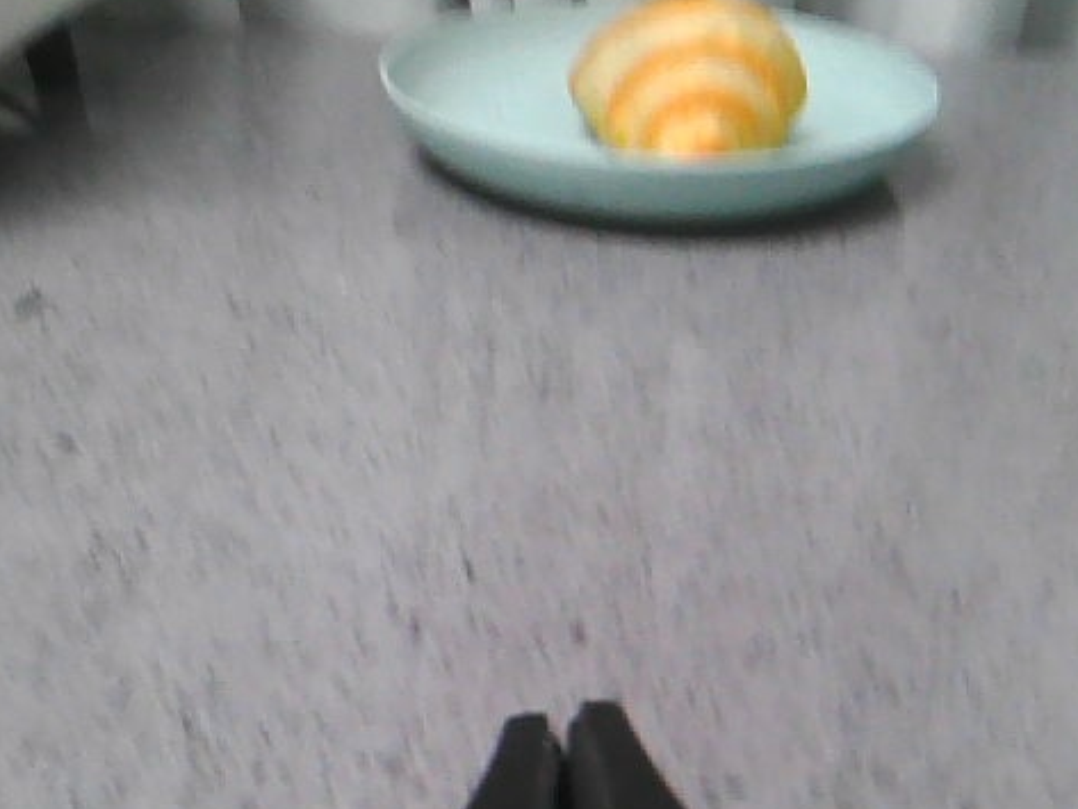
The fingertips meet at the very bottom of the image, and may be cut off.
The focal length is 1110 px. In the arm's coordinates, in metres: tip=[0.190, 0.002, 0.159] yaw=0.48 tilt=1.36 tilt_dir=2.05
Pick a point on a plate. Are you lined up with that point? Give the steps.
Plate: at (472, 80)
Going straight down, the gripper lands: below the picture
Offset right in the picture ≈ -0.034 m
Offset up in the picture ≈ 0.394 m
Picture right, in the arm's axes = (cos(yaw), sin(yaw)) = (cos(0.48), sin(0.48)) = (0.887, 0.462)
Picture up, in the arm's axes = (-sin(yaw), cos(yaw)) = (-0.462, 0.887)
Move = offset right × picture right + offset up × picture up = -0.034 × (0.887, 0.462) + 0.394 × (-0.462, 0.887) = (-0.212, 0.334) m
Goal = tip + move = (0.190, 0.002) + (-0.212, 0.334) = (-0.022, 0.336) m
Length of the move = √((-0.212)² + 0.334²) = 0.396 m
Lined up (within 0.02 m)? 0.396 ≥ 0.02, so no
